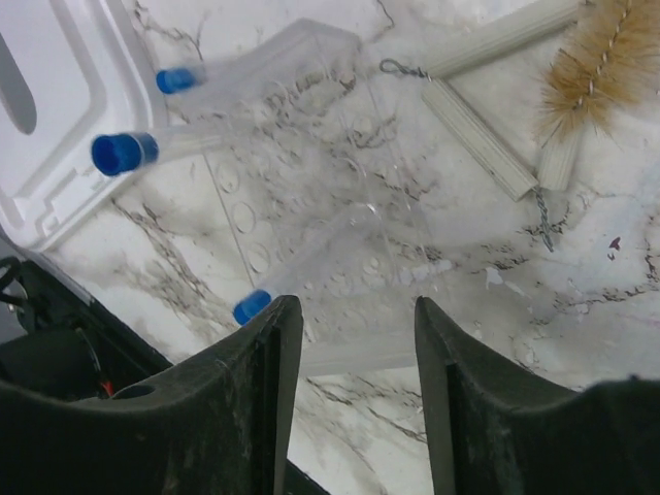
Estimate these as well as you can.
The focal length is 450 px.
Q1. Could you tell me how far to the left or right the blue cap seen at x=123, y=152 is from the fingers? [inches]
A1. 2.9 in left, roughly.

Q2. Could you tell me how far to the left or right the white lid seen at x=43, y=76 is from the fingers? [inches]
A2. 7.7 in left, roughly.

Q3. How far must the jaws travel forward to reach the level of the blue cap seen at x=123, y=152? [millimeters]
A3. Looks like 33 mm.

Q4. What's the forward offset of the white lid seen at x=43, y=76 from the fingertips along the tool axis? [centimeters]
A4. 17.5 cm or so.

